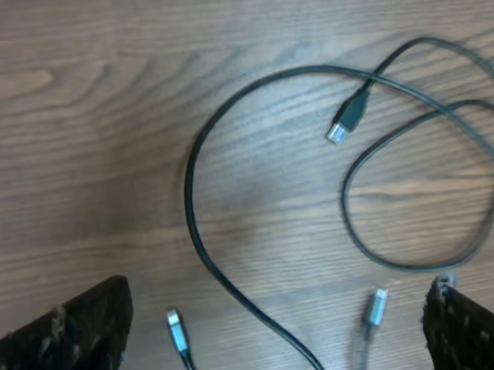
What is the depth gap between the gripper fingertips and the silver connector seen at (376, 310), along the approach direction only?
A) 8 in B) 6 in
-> B
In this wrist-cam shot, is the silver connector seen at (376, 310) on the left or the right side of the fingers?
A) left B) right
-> B
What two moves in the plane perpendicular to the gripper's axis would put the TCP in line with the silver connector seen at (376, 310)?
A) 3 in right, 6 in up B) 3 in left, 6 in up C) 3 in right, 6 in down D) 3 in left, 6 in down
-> C
